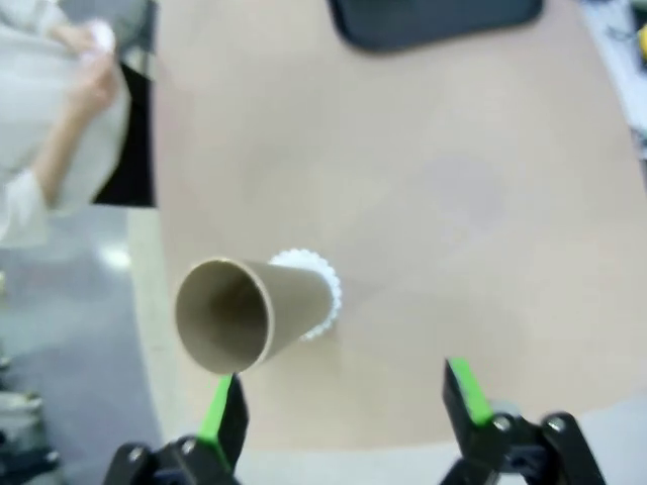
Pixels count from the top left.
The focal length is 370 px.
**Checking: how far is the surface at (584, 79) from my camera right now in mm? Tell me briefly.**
Roughly 299 millimetres.

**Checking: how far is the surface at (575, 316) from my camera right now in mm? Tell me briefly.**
Roughly 304 millimetres.

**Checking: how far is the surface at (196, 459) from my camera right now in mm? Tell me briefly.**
Roughly 84 millimetres.

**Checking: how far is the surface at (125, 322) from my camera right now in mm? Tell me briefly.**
Roughly 1627 millimetres.

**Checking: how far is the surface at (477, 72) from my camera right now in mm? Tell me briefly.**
Roughly 341 millimetres.

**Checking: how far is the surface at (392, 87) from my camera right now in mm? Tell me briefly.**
Roughly 372 millimetres.

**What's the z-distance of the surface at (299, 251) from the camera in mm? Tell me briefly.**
It's about 400 millimetres away.

